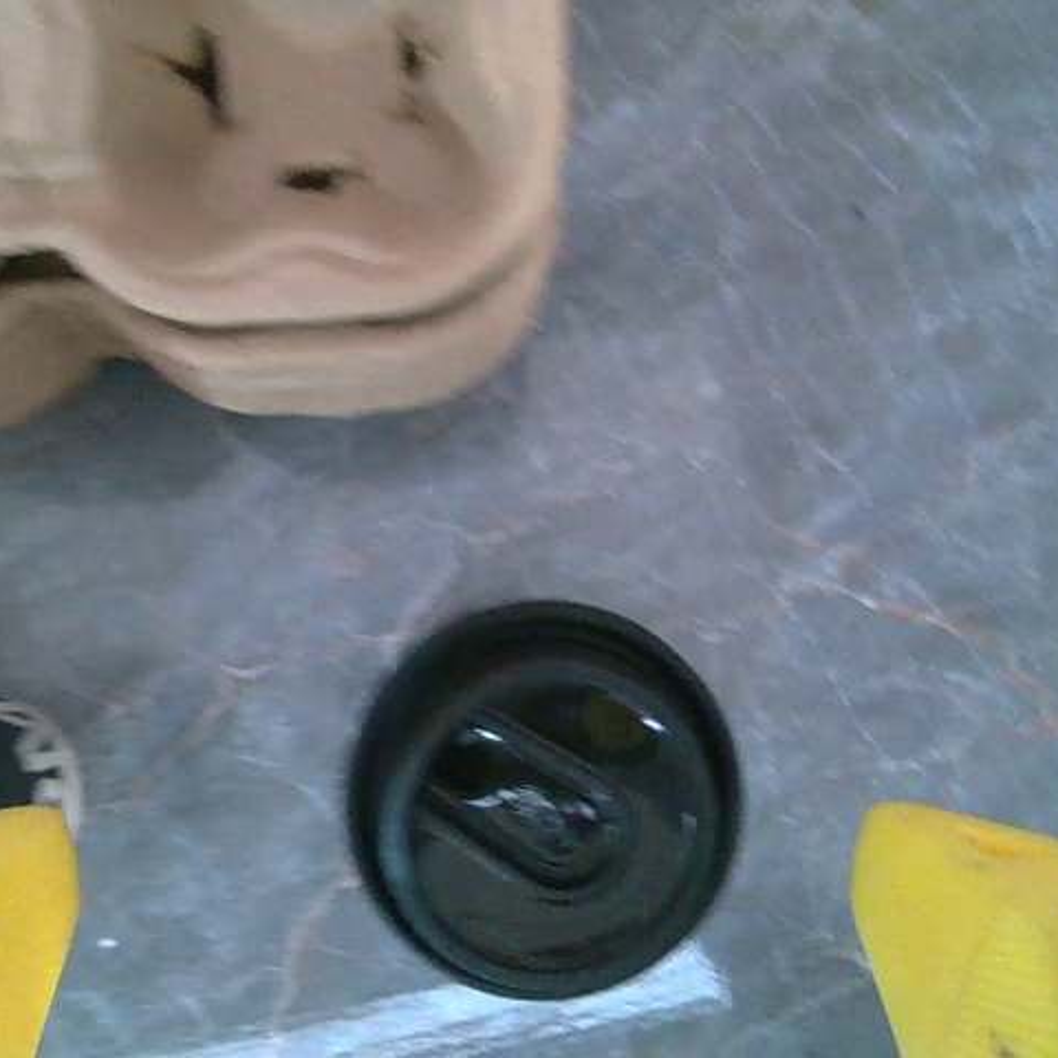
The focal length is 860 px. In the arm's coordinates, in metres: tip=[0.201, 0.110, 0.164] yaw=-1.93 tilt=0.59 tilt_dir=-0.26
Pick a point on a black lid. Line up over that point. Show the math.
Black lid: pixel (541, 799)
Going straight down, the gripper lands at: (489, 743)
Error right in the image ≈ 0.011 m
Error up in the image ≈ -0.012 m
Image right, in the arm's axes = (cos(yaw), sin(yaw)) = (cos(-1.93), sin(-1.93)) = (-0.352, -0.936)
Image up, in the arm's axes = (-sin(yaw), cos(yaw)) = (0.936, -0.352)
Move = error right * image right + error up * image up = 0.011 * (-0.352, -0.936) + (-0.012) * (0.936, -0.352) = (-0.015, -0.006) m
Target = tip + move = (0.201, 0.110) + (-0.015, -0.006) = (0.186, 0.104) m
Distance to move = sqrt((-0.015)^2 + (-0.006)^2) = 0.016 m
Lined up to begin with (within 0.02 m)? 0.016 < 0.02, so yes
